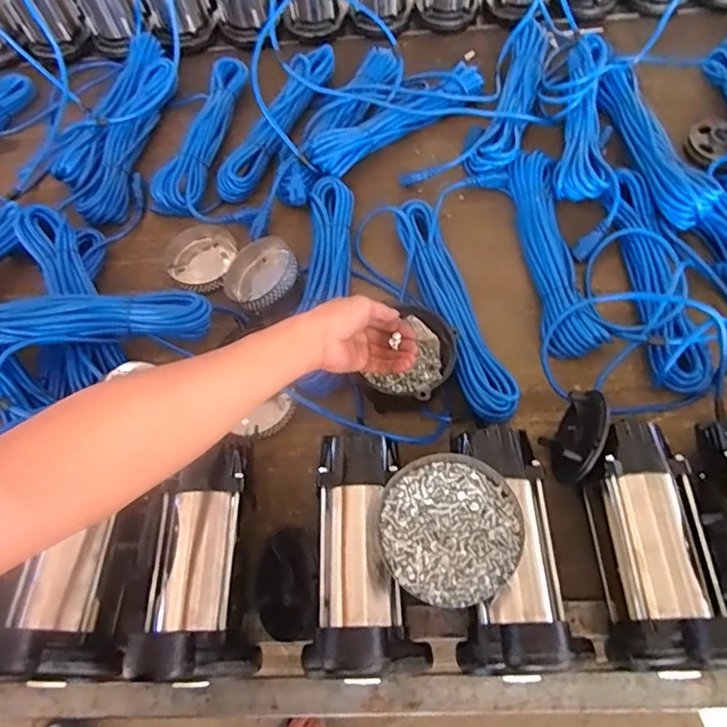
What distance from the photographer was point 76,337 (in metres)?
0.71

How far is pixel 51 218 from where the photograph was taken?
0.79 metres

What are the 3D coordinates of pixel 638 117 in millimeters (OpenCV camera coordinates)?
(428, -382, 854)

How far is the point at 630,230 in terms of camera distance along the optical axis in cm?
77.0

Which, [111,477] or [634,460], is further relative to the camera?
[634,460]

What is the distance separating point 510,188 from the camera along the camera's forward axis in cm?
84.7

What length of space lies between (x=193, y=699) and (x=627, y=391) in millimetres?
611

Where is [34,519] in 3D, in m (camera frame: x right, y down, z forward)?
(-0.199, 0.095, 0.335)

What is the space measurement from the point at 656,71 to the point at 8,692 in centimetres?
133.8

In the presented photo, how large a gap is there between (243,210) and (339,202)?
0.16m

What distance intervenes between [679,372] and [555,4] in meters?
0.80

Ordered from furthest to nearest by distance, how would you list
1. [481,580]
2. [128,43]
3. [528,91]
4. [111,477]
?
1. [128,43]
2. [528,91]
3. [481,580]
4. [111,477]

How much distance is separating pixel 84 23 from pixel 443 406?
42.67 inches

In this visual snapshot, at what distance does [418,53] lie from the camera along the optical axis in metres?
1.08

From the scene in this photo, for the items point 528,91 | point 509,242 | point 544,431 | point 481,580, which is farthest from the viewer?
point 528,91

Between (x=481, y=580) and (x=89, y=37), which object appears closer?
(x=481, y=580)

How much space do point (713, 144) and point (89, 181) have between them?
99.6 centimetres

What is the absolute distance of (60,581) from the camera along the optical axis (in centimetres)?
55.6

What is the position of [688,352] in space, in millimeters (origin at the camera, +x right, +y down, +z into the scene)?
(392, -13, 663)

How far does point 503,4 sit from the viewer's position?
104.6 cm

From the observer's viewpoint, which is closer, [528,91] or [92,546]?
[92,546]

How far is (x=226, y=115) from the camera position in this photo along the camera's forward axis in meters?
0.96

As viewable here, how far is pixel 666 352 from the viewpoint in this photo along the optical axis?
0.66 m
